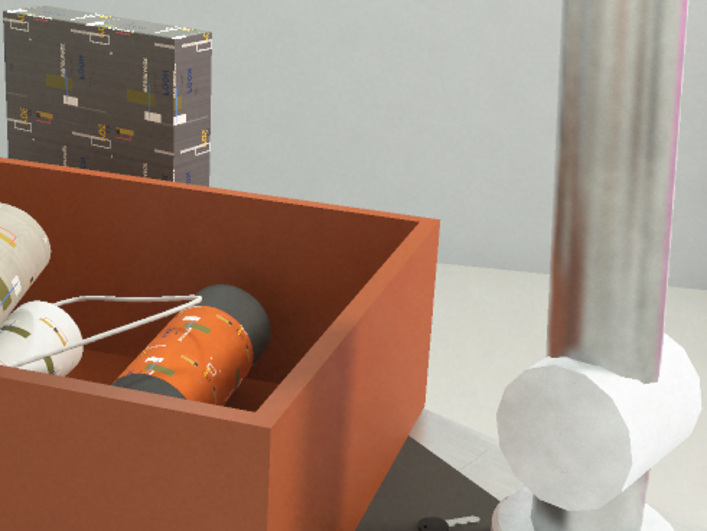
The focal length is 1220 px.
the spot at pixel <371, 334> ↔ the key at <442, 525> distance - 16 cm
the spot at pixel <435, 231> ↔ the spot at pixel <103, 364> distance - 33 cm
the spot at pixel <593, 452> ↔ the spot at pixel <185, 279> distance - 45 cm
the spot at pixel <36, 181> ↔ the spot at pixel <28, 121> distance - 15 cm
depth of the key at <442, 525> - 87 cm
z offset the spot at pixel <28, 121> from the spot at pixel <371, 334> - 39 cm
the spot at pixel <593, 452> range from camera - 74 cm
